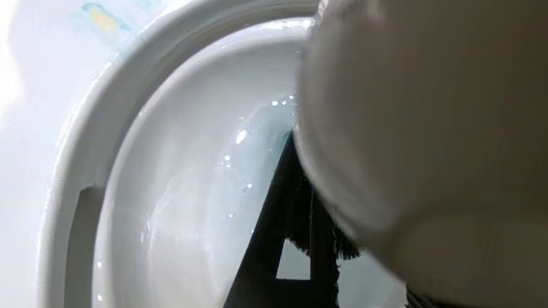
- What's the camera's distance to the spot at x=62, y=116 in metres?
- 0.294 m
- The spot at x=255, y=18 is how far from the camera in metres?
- 0.333 m
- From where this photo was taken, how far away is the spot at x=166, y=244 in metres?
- 0.396 m
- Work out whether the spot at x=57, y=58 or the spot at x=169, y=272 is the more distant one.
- the spot at x=169, y=272
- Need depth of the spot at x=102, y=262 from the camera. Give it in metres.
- 0.347 m
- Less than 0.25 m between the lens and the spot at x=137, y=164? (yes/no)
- no
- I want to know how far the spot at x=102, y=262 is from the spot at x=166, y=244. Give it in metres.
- 0.059 m
